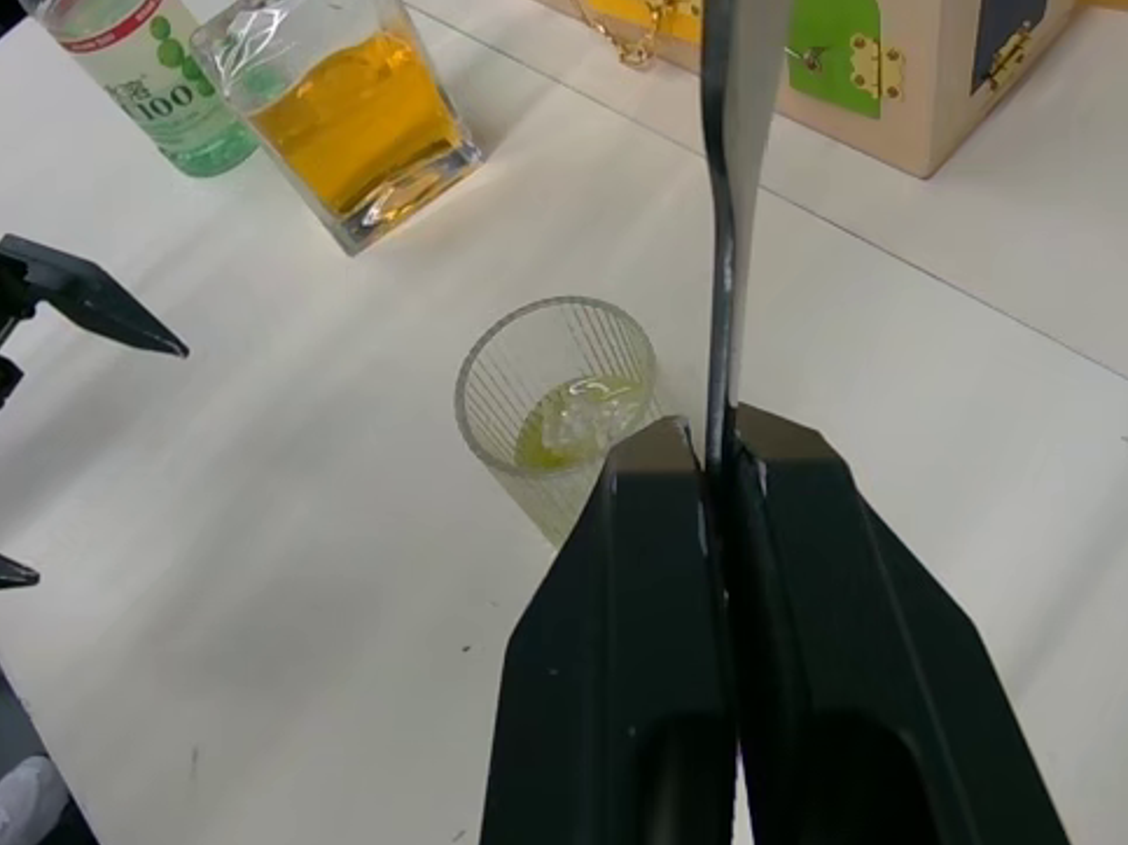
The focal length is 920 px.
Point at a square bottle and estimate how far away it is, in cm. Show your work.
Location: (346, 92)
Edge pixels: (257, 134), (410, 19)
Size in the image = sqrt((410 - 257)^2 + (134 - 19)^2) = 191 px
Physical size ≈ 8.6 cm
Depth = focal length * physical size / size in the image = 920 * 8.6 / 191 = 41.4 cm
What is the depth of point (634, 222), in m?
0.443
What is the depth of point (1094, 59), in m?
0.426
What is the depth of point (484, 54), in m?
0.532
